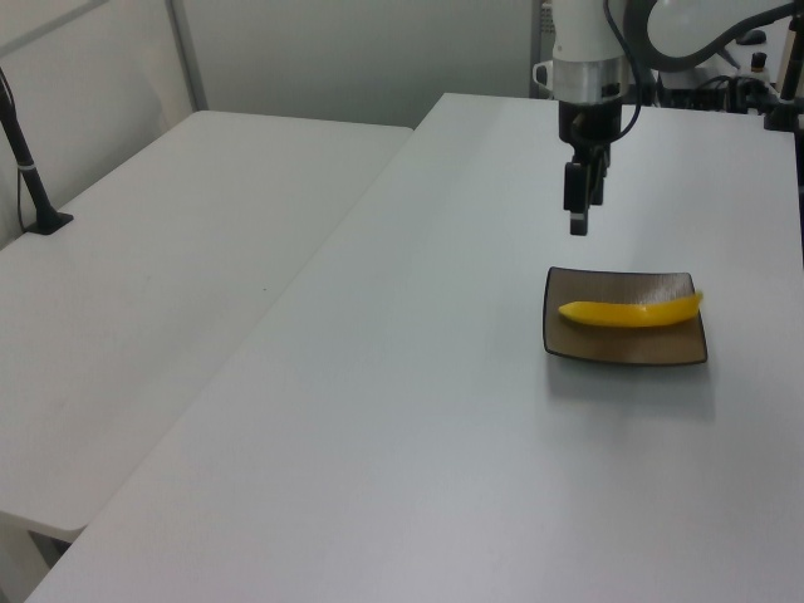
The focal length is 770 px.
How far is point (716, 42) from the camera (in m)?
0.760
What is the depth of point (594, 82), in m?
0.881
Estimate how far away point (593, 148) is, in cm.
93.8
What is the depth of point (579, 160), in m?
0.940
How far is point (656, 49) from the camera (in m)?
0.769
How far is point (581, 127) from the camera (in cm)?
92.0
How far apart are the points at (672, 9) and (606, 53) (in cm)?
12.5
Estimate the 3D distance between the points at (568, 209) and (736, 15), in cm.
28.4
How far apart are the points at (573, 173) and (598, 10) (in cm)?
18.5
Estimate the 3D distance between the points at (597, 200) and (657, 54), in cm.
29.6
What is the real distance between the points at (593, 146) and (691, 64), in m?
0.168
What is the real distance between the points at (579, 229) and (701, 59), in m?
0.261
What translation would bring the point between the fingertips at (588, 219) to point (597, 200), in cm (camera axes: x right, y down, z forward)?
1.9, -2.9, 2.8
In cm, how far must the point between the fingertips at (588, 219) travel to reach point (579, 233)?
5.6
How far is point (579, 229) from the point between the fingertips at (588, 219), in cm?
5.6
